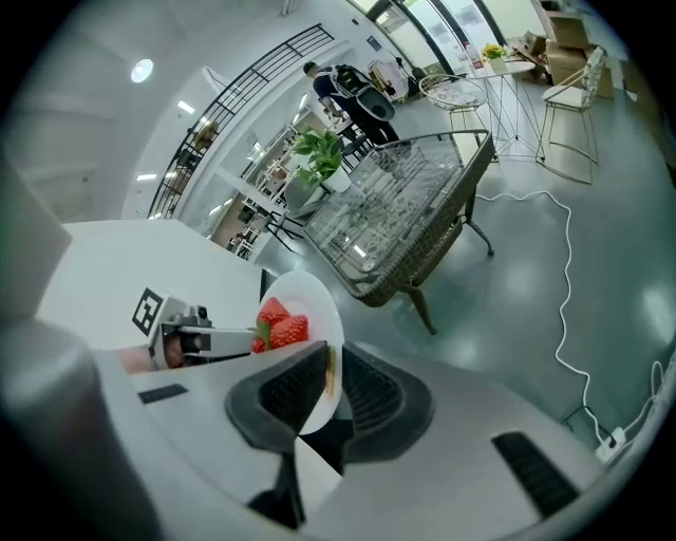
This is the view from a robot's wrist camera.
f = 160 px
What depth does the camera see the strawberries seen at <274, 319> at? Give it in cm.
14

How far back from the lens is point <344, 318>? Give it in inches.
47

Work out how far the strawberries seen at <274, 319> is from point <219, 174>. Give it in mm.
5137

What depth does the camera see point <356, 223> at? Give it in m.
0.51

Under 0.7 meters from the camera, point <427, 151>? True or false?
True.

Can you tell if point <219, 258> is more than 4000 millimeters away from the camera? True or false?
False.

